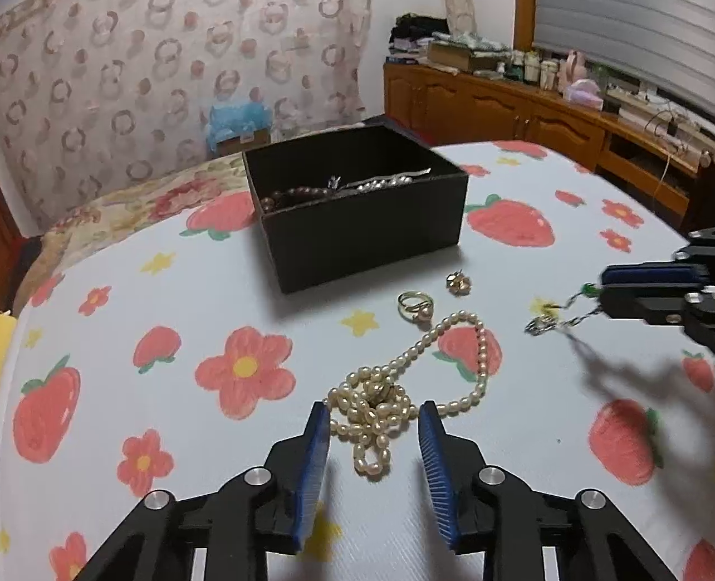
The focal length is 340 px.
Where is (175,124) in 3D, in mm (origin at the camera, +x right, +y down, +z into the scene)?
(-1039, -968, 1589)

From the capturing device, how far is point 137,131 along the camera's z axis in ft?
4.862

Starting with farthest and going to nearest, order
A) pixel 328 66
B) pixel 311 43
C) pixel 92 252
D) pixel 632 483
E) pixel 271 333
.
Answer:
1. pixel 328 66
2. pixel 311 43
3. pixel 92 252
4. pixel 271 333
5. pixel 632 483

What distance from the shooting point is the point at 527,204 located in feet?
0.934

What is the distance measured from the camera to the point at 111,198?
3.362 feet

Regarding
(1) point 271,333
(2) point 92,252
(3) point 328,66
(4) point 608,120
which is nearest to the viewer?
(1) point 271,333

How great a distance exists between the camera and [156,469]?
0.127m

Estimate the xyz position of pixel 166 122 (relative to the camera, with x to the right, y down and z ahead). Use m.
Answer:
(-1.081, -0.972, 1.551)

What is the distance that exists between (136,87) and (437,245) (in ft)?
6.570

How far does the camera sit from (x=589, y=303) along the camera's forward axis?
0.189m

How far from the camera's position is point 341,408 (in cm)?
14.9

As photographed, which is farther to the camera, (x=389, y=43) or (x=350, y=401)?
(x=389, y=43)

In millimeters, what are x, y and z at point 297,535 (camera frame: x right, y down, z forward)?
(-14, 54, 61)

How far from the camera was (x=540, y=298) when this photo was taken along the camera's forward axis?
0.195 m

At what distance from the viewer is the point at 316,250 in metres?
0.195

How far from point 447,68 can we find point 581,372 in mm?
1838

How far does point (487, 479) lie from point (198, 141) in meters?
2.132

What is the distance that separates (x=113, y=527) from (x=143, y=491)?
0.028 meters

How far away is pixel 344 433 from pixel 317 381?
32mm

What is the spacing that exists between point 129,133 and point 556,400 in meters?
2.136

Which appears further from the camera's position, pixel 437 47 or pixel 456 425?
pixel 437 47

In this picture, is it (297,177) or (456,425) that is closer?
(456,425)

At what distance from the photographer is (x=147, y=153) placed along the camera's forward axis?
5.221 feet
